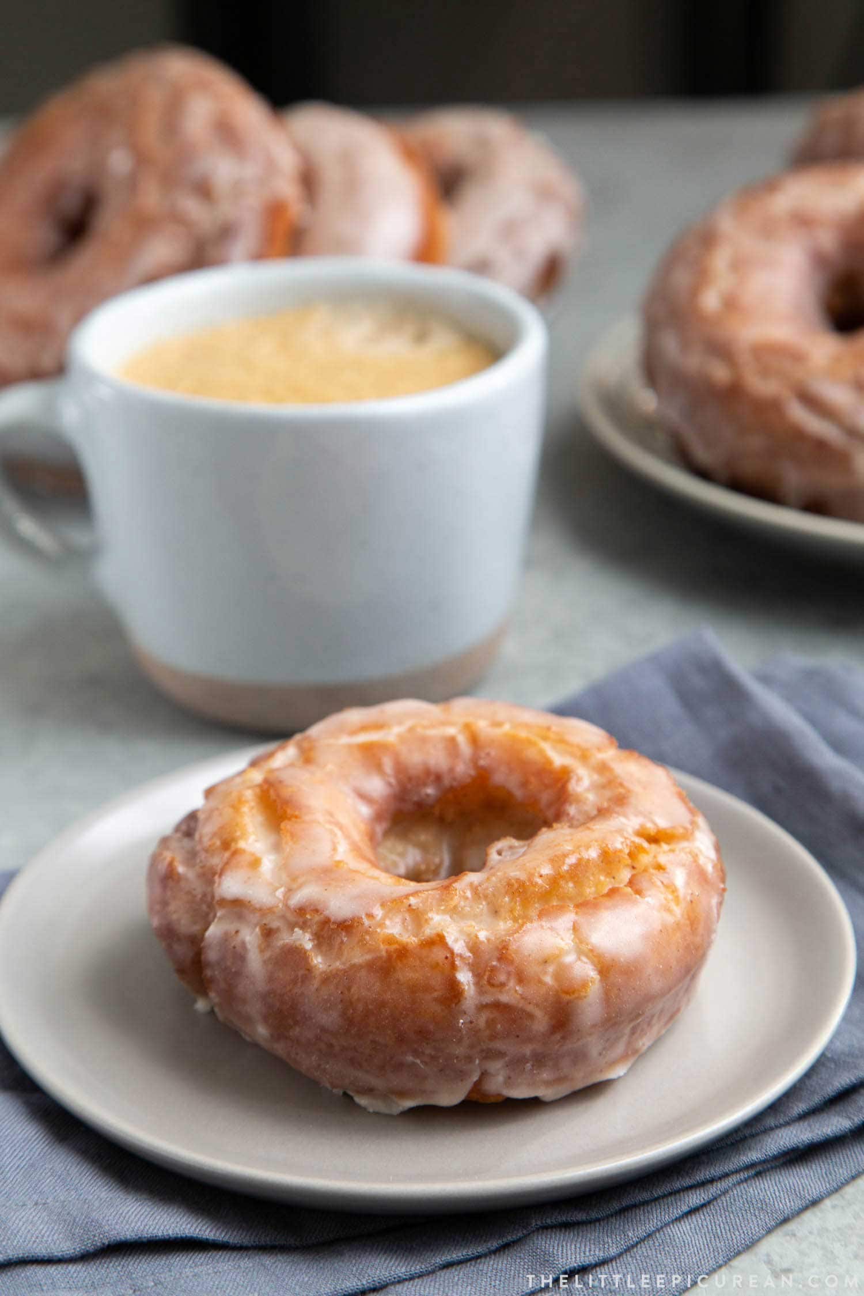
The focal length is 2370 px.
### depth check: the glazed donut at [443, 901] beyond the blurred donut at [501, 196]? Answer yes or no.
No

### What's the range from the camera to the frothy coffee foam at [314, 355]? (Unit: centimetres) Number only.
45.8

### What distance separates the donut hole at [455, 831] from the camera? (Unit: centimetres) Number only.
37.4

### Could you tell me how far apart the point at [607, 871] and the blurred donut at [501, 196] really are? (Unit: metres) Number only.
0.326

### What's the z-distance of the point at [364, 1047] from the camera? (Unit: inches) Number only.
13.1

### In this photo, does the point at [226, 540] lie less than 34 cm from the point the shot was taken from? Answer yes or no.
No

